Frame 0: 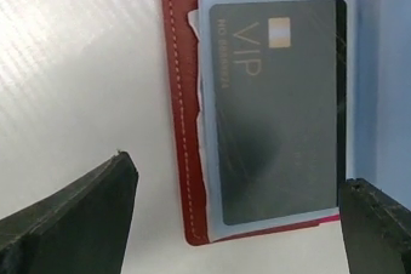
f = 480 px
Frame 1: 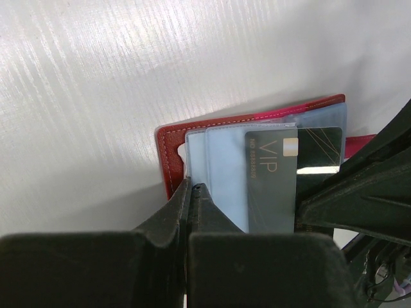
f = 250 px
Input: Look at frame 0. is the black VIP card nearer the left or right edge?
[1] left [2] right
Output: 2
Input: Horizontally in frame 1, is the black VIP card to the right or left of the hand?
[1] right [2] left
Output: 1
